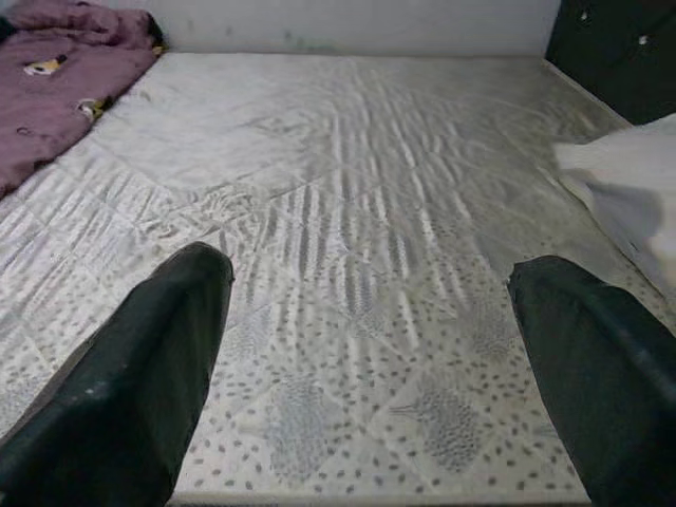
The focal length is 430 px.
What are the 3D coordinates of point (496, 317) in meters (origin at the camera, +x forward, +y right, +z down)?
(0.567, 0.207, 0.092)

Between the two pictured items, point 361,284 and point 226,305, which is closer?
point 226,305

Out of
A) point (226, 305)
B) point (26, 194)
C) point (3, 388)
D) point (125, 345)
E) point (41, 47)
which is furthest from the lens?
point (41, 47)

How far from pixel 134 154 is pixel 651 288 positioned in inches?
37.01

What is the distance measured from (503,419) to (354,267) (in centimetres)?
27.8

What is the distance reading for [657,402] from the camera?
6.1 centimetres

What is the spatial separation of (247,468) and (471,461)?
0.720 feet

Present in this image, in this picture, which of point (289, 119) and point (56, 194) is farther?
point (289, 119)

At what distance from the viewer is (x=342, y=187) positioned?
795 millimetres

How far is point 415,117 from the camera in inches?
41.43

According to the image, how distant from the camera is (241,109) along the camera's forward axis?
1.057m

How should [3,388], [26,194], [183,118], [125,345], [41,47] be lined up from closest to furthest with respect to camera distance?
[125,345] < [3,388] < [26,194] < [183,118] < [41,47]

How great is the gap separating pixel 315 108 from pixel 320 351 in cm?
73.4

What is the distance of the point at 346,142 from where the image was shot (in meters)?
0.938

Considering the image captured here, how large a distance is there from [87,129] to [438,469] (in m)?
0.972

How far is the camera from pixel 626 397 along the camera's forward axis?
0.216 ft

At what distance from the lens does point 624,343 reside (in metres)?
0.067

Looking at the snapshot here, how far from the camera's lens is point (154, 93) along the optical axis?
1.129m

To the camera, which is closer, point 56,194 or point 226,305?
point 226,305

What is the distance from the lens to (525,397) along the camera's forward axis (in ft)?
1.568

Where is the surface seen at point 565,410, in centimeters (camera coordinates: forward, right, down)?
(8.3, 4.4, 3.1)

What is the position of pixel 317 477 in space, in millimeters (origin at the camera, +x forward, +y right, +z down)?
(407, -22, 219)

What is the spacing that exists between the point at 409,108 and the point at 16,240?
87.8cm
